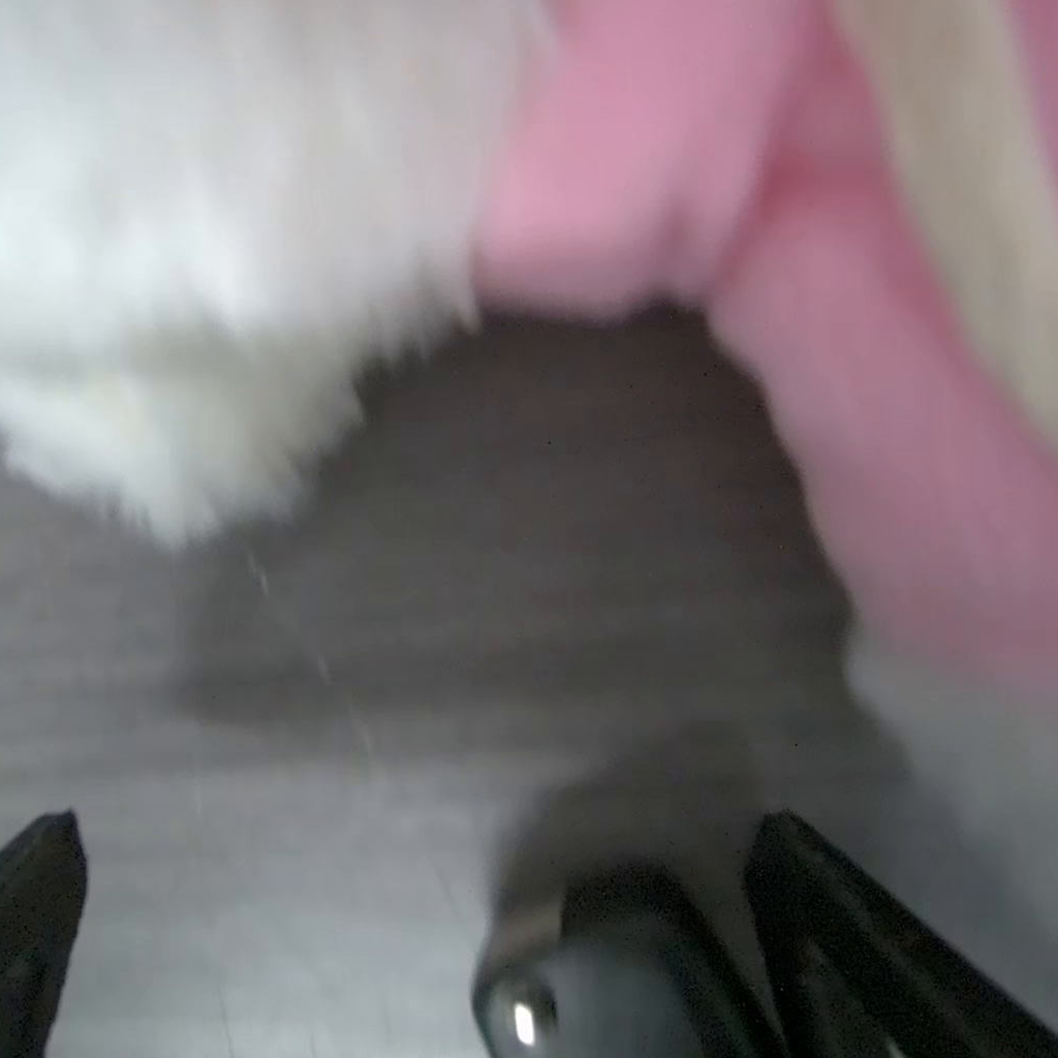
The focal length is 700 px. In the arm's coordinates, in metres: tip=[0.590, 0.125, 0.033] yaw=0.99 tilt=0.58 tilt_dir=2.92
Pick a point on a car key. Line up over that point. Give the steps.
Car key: pixel (612, 954)
Spot straight below the gripper: (465, 801)
Gap right in the image ≈ 0.022 m
Gap up in the image ≈ -0.010 m
Image right, in the arm's axes = (cos(yaw), sin(yaw)) = (cos(0.99), sin(0.99)) = (0.549, 0.836)
Image up, in the arm's axes = (-sin(yaw), cos(yaw)) = (-0.836, 0.549)
Move = gap right * image right + gap up * image up = 0.022 * (0.549, 0.836) + (-0.010) * (-0.836, 0.549) = (0.020, 0.013) m
Target = tip + move = (0.590, 0.125) + (0.020, 0.013) = (0.610, 0.138) m
Length of the move = sqrt(0.020^2 + 0.013^2) = 0.024 m
Lined up before the move (within 0.02 m)? 0.024 >= 0.02, so no
